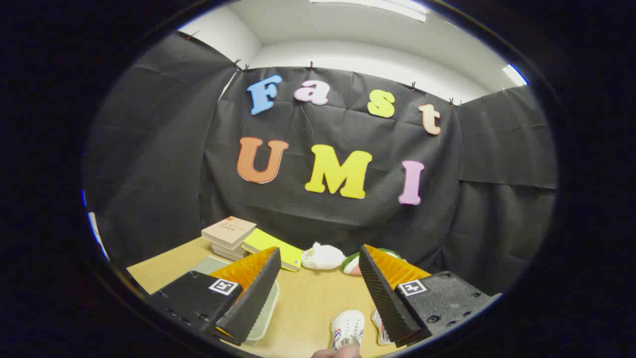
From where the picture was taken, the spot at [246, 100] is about 837 mm away.
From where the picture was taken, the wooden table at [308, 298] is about 394 mm away.
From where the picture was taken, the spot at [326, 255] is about 601 mm away.
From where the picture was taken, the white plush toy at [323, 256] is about 594 mm away.
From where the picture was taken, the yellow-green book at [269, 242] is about 622 mm away.
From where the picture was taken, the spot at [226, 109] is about 835 mm away.
